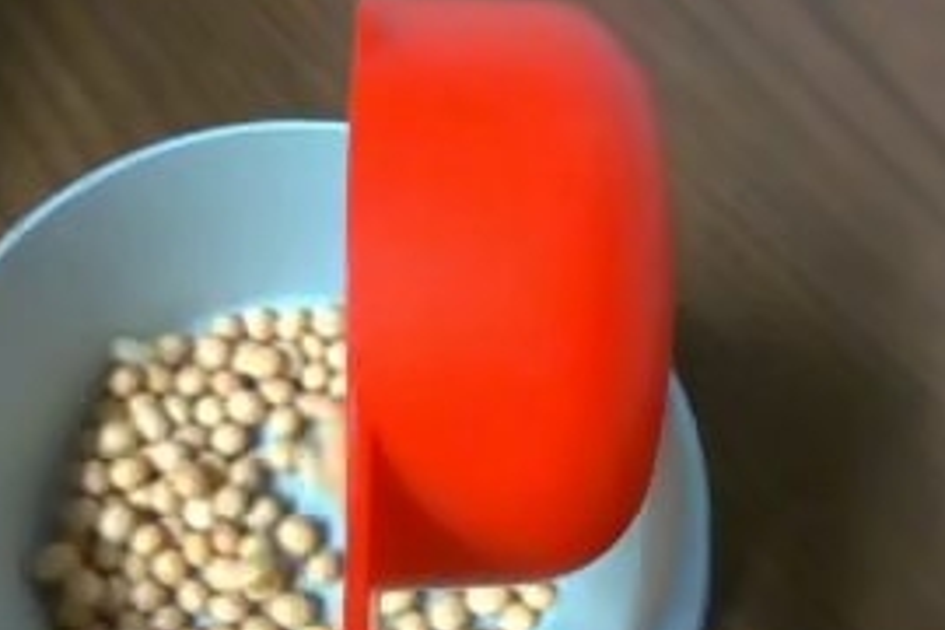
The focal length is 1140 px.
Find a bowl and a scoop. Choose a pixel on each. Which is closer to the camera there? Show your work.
Bowl: pixel (194, 232), depth ≈ 20.4 cm
Scoop: pixel (505, 169), depth ≈ 10.3 cm
Compare the depths: 10.3 < 20.4
Answer: scoop
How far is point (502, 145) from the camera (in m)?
0.104
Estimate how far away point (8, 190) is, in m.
0.288
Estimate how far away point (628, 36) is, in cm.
29.7
